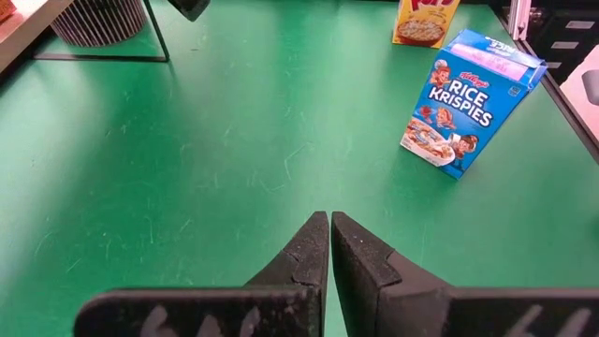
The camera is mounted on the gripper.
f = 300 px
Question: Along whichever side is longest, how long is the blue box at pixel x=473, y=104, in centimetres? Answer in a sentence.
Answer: The span of the blue box at pixel x=473, y=104 along its longest direction is 12.5 cm.

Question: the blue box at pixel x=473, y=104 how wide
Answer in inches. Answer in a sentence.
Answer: A gripper closing on the blue box at pixel x=473, y=104 needs an opening of about 2.8 in.

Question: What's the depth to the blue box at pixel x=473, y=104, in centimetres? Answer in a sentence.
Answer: Measured from the camera, the blue box at pixel x=473, y=104 is 25.3 cm away.

